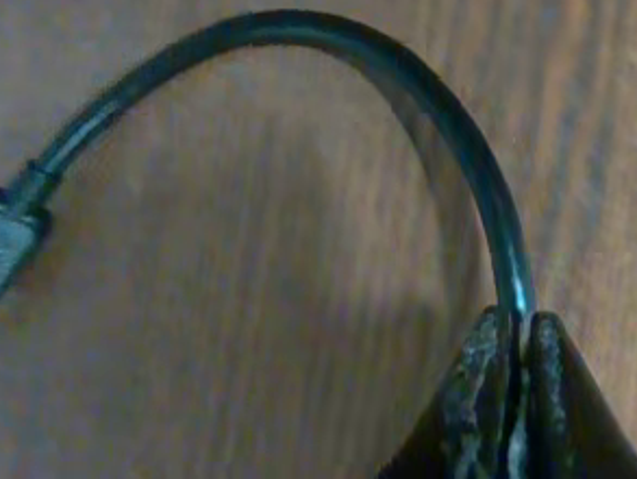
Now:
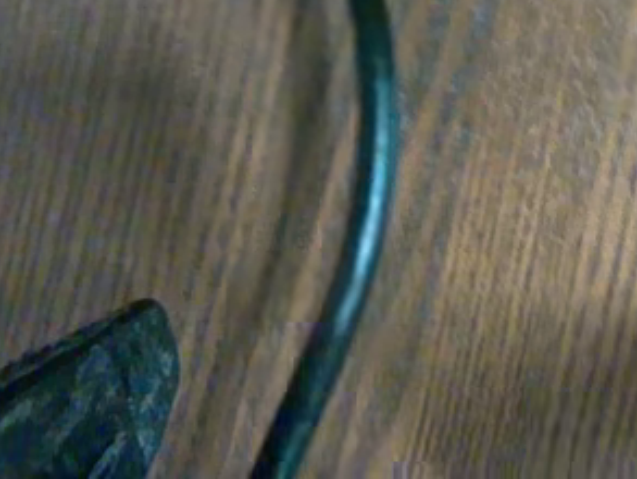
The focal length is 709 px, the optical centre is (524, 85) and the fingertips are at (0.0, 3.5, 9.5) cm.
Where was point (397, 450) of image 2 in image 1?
out of view
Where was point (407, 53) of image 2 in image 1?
[529, 249]
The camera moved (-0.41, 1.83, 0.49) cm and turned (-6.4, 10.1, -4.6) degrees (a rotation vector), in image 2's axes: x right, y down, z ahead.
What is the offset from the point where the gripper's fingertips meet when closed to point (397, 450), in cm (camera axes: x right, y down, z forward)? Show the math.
Same point in image 1: out of view, so can't triangulate
Depth ≈ 11.6 cm
Right of the camera = (x - centre x) * depth / focal length = (397 - 524) * 11.6 / 709 = -2.1 cm
Down from the camera = (y - centre y) * depth / focal length = (450 - 85) * 11.6 / 709 = 6.0 cm
From the fingertips = (right, down, depth) - fingertips = (-2.1, 6.0, 11.6) - (0.0, 3.5, 9.5) = (-2.1, 2.5, 2.1) cm
Is that point where the fingertips would close? no
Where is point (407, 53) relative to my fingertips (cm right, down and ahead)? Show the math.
Same point in image 1: (529, 249)
Lens distortion: small
Corrected for the turn = (529, 249) rotated by (6.4, -10.1, 4.6) degrees = (394, 164)
Disparity in y = 164 - 53 = 111 px
Pixels from centre = 164 - 85 = 79 px
Depth = (focal length * move down - pixels from centre * move ahead) / disparity = (709 * 1.83 - 79 * 0.49) / 111 = (1297.47 - 38.71) / 111 = 1258.76 / 111 = 11.3 cm
Right of the camera = (x - centre x) * depth / focal length = (407 - 524) * 11.3 / 709 = -1.9 cm
Down from the camera = (y - centre y) * depth / focal length = (53 - 85) * 11.3 / 709 = -0.5 cm
From the fingertips = (right, down, depth) - fingertips = (-1.9, -0.5, 11.3) - (0.0, 3.5, 9.5) = (-1.9, -4.0, 1.8) cm
Is that point where the fingertips would close? no
